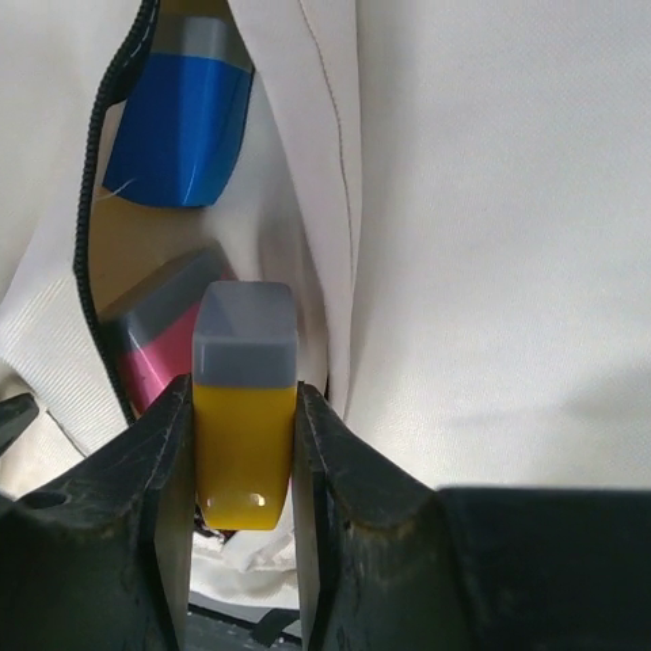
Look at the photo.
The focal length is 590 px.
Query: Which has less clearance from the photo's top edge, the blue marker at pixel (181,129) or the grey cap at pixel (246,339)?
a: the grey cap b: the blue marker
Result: b
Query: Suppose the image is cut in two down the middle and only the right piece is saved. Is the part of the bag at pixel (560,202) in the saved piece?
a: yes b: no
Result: a
